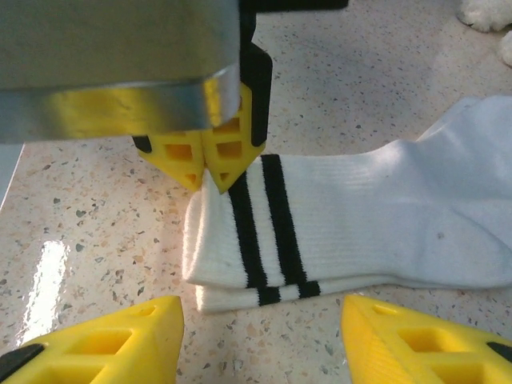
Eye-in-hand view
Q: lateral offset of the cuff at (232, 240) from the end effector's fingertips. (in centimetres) 1.3 left
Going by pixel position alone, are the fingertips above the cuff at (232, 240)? no
